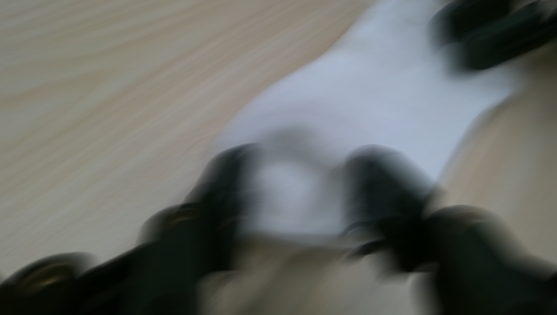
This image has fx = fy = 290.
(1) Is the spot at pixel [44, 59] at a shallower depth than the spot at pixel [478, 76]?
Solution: yes
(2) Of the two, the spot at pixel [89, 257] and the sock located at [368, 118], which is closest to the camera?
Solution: the spot at pixel [89, 257]
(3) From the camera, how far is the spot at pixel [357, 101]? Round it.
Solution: 13 cm
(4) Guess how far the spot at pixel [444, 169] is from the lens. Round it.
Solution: 12 cm
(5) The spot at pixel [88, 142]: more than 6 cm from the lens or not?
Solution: yes
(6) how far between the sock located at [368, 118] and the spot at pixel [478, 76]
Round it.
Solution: 9 cm
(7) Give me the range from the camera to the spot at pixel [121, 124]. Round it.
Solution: 12 cm
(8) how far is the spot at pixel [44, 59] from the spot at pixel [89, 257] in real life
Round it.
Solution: 10 cm
